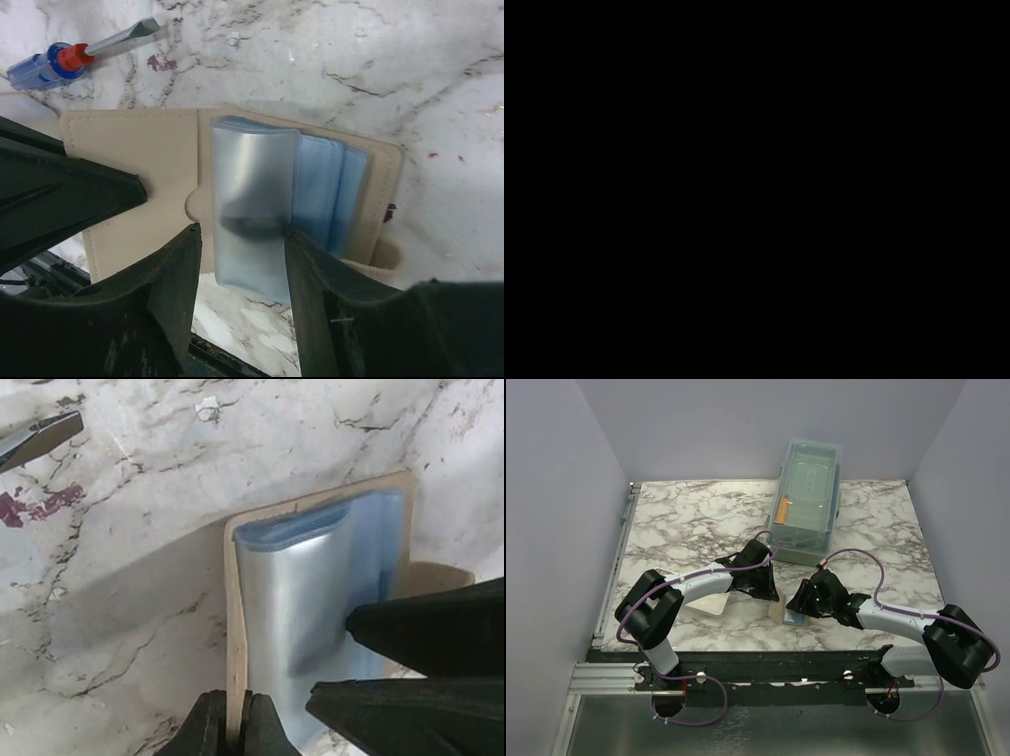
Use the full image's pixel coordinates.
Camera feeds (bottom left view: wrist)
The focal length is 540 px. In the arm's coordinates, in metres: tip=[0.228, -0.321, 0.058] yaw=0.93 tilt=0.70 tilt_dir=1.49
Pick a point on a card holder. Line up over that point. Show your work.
Card holder: at (319, 592)
Spot straight below the gripper: (169, 642)
Error right in the image ≈ 0.052 m
Error up in the image ≈ 0.010 m
Image right, in the arm's axes = (cos(yaw), sin(yaw)) = (cos(0.93), sin(0.93)) = (0.598, 0.802)
Image up, in the arm's axes = (-sin(yaw), cos(yaw)) = (-0.802, 0.598)
Move = error right * image right + error up * image up = 0.052 * (0.598, 0.802) + 0.010 * (-0.802, 0.598) = (0.023, 0.048) m
New position = tip + move = (0.228, -0.321) + (0.023, 0.048) = (0.251, -0.273) m
Distance to move = sqrt(0.023^2 + 0.048^2) = 0.053 m
Lined up already (within 0.02 m)? 0.053 >= 0.02, so no
